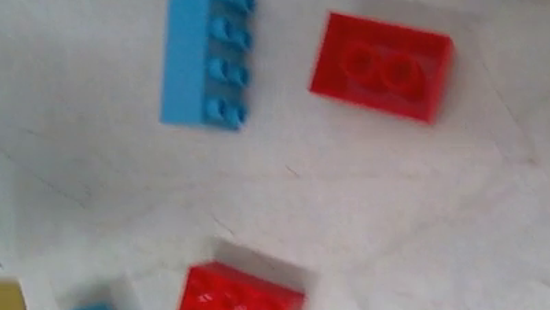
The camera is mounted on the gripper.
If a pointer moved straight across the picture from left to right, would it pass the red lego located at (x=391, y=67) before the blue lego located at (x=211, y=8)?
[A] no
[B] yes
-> A
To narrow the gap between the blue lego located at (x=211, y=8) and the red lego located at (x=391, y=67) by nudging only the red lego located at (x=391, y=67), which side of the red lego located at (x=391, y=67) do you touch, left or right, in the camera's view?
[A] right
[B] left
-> A
